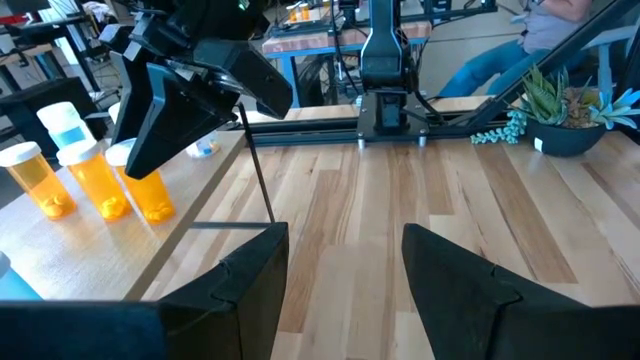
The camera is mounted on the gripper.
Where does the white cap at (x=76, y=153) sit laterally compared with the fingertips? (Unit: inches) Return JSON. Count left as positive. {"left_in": 7.3}
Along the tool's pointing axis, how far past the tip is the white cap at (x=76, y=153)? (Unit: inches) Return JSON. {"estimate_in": 4.9}
